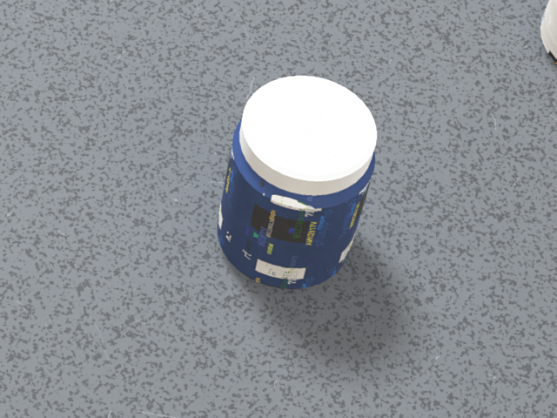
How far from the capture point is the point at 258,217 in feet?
2.592

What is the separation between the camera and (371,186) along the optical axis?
88.4 cm

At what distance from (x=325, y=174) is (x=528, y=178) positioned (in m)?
0.182

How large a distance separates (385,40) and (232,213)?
0.194 m

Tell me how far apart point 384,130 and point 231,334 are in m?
0.165

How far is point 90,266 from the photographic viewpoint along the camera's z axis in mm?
827

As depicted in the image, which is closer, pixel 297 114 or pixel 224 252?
pixel 297 114

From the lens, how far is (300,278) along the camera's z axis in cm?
82.2

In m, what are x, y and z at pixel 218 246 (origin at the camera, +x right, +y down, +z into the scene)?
(-0.031, 0.020, 0.846)

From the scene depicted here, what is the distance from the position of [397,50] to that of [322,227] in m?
0.193

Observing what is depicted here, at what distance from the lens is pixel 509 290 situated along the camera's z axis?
2.805 ft

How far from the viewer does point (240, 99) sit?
90.8 cm

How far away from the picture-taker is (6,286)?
813mm

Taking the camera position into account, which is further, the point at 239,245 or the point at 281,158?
the point at 239,245

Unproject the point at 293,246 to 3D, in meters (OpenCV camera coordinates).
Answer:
(0.007, 0.019, 0.799)

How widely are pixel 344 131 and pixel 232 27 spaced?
0.183 metres

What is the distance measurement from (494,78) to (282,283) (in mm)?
206

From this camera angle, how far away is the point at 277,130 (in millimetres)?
775

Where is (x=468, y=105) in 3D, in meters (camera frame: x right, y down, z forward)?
(0.108, -0.059, 0.929)

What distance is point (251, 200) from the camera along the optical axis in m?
0.786
